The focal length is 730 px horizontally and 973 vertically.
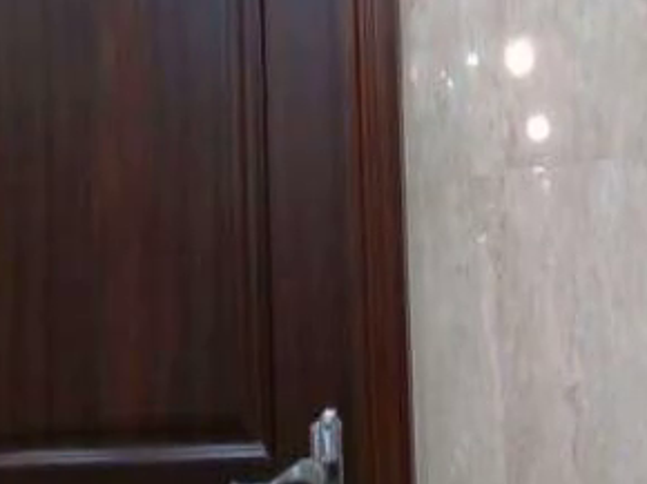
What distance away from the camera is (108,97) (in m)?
0.945

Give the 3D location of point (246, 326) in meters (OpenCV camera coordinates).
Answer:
(-0.086, 0.075, 0.855)

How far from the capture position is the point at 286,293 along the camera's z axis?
84.2 centimetres

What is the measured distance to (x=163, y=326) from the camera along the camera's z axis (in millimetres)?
890

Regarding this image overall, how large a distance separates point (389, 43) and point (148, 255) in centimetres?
37.2

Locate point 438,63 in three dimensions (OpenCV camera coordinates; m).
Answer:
(0.114, -0.130, 0.711)

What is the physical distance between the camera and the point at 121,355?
2.971ft

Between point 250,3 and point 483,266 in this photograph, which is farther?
point 250,3

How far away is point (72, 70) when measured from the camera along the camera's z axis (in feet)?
3.164

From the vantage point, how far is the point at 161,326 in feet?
2.924

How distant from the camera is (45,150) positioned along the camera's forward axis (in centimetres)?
96.7

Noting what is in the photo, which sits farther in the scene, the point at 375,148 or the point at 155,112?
the point at 155,112

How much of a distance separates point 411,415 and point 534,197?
19.3cm

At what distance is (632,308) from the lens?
0.627 metres

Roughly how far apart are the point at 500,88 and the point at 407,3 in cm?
11.5

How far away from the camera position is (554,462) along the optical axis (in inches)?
25.02

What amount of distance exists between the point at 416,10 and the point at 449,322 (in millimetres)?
234

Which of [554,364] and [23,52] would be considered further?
[23,52]

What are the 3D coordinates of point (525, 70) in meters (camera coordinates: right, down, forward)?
(0.194, -0.123, 0.682)

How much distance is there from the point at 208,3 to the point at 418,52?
1.002 feet

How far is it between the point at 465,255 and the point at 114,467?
0.478 m
